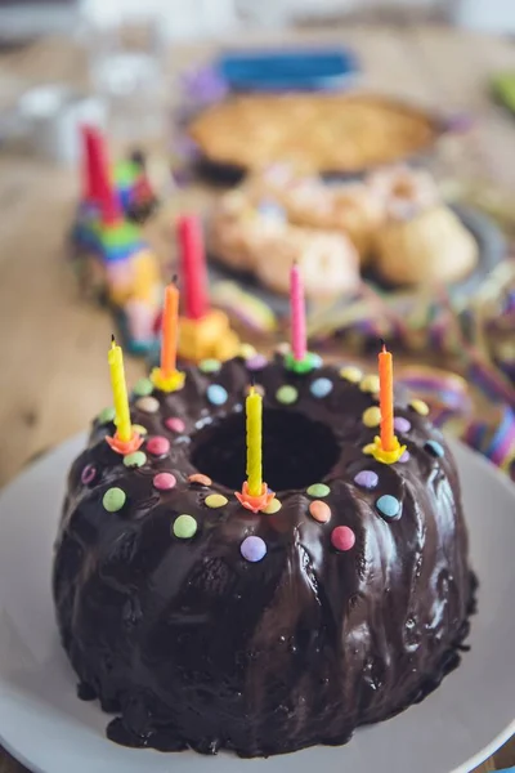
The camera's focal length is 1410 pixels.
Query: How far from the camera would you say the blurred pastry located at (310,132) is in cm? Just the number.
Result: 143.1
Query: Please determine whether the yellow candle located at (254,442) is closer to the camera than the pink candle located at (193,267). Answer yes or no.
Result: yes
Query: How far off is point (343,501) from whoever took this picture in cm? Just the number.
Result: 73.1
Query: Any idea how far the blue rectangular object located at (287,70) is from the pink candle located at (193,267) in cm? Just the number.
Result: 70.0
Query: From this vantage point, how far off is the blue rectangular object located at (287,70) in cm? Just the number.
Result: 163.9
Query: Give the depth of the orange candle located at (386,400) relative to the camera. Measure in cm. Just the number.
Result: 73.1
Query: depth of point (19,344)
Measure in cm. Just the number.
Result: 111.2
